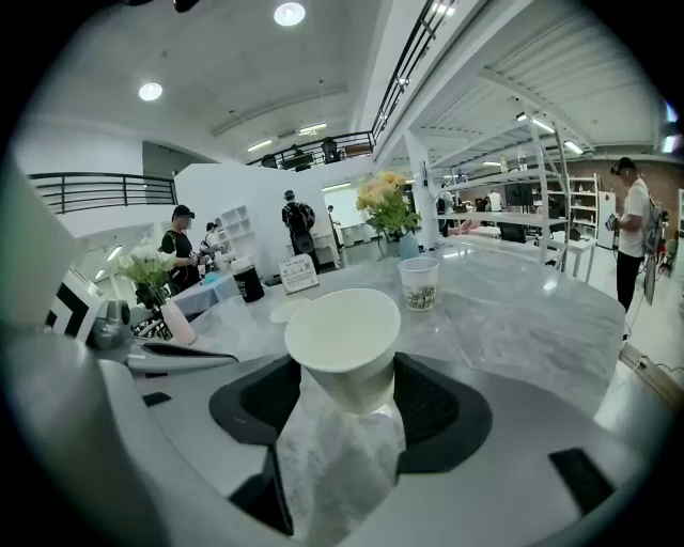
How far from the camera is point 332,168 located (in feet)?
14.090

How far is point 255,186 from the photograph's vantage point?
3.030m

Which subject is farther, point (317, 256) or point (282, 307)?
point (317, 256)

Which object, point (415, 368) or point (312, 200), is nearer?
point (415, 368)

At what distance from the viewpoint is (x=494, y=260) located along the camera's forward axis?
40.5 centimetres

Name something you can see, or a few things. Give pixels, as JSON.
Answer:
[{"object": "held cup", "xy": [344, 332]}]

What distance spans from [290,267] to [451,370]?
21.02 inches

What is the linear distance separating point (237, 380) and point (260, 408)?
1.6 centimetres

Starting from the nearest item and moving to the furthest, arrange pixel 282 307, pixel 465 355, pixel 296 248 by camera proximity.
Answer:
pixel 465 355 → pixel 282 307 → pixel 296 248

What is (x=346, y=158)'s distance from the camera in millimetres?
4444

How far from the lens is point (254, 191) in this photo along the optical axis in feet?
10.004

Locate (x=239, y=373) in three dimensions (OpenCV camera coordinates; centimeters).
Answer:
(-4.7, 4.4, 5.7)

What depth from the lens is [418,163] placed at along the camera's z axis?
237.3 cm

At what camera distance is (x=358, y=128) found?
13.584 ft

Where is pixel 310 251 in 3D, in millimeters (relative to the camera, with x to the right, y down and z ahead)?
(-679, -442, 2999)

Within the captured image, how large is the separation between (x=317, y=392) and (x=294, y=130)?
21.053 ft

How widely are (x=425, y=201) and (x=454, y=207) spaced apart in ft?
1.808

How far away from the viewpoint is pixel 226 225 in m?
3.078
